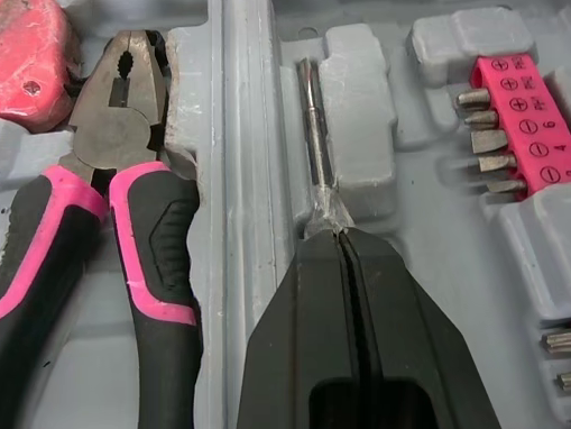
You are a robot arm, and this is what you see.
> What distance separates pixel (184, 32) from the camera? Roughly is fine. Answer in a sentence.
From where the picture was taken, pixel (184, 32) is about 14 cm away.
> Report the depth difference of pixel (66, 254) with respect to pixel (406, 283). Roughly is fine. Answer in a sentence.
Pixel (66, 254) is more remote from the camera than pixel (406, 283) by 4 cm.
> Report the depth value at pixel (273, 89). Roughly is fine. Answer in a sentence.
Looking through the camera, pixel (273, 89) is about 12 cm away.
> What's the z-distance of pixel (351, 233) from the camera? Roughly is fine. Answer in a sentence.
Looking through the camera, pixel (351, 233) is about 10 cm away.
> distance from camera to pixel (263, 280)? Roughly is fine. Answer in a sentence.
Pixel (263, 280) appears at a camera distance of 10 cm.
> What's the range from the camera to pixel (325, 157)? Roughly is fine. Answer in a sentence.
Seen from the camera, pixel (325, 157) lies at a depth of 11 cm.
